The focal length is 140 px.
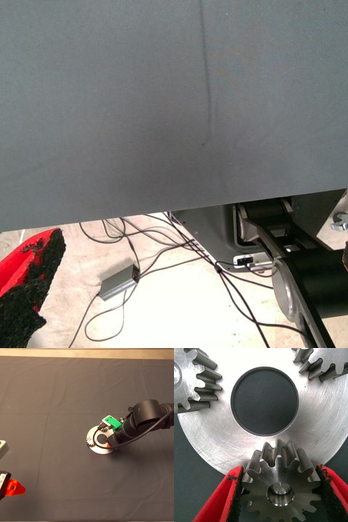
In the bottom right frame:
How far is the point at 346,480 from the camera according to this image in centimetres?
12.0

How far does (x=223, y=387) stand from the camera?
0.10m

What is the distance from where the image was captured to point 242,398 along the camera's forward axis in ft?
0.36

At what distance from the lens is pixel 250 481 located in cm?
8.1

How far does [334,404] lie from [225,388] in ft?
0.27

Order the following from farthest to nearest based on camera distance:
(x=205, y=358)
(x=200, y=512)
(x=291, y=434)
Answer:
(x=291, y=434)
(x=205, y=358)
(x=200, y=512)

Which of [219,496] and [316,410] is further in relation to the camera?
[316,410]

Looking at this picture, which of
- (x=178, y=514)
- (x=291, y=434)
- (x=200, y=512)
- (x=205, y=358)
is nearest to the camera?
(x=200, y=512)

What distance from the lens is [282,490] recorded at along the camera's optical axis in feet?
0.29

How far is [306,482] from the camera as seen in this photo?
0.08 m

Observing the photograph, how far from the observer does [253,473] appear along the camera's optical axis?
7.9 cm

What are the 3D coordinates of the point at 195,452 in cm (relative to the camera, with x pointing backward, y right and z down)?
(-12.5, -5.7, 1.6)

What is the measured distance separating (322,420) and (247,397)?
61mm

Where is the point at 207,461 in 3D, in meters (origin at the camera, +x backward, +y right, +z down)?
(-0.120, -0.045, 0.023)

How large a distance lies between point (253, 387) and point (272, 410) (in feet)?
0.07

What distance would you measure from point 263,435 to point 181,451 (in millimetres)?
75

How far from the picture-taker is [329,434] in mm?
105

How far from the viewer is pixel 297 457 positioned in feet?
0.25

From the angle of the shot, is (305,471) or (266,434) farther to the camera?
(266,434)

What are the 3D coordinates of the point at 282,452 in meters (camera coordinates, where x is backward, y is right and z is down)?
(-0.093, 0.015, 0.012)

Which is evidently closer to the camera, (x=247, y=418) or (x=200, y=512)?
(x=200, y=512)

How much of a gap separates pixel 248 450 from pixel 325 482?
6.2 cm
